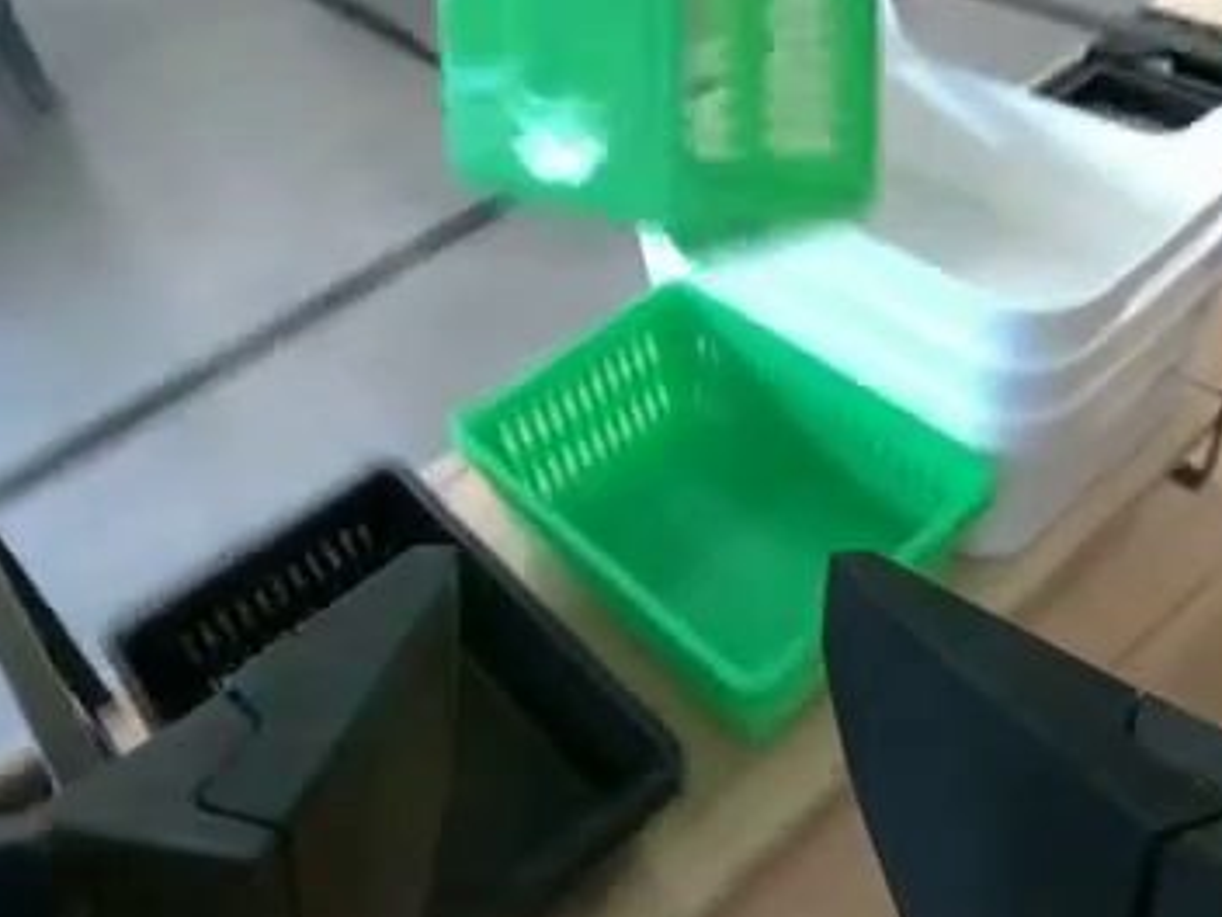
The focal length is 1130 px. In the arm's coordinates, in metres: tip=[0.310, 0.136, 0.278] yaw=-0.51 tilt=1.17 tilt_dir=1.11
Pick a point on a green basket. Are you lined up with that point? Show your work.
Green basket: pixel (702, 463)
Where the gripper would land if lowered vertically: below the picture
Error right in the picture ≈ 0.016 m
Error up in the picture ≈ 0.264 m
Picture right, in the arm's axes = (cos(yaw), sin(yaw)) = (cos(-0.51), sin(-0.51)) = (0.873, -0.488)
Picture up, in the arm's axes = (-sin(yaw), cos(yaw)) = (0.488, 0.873)
Move = error right × picture right + error up × picture up = 0.016 × (0.873, -0.488) + 0.264 × (0.488, 0.873) = (0.143, 0.223) m
Goal = tip + move = (0.310, 0.136) + (0.143, 0.223) = (0.453, 0.359) m
Distance to move = √(0.143² + 0.223²) = 0.265 m
Lined up (within 0.02 m)? 0.265 ≥ 0.02, so no
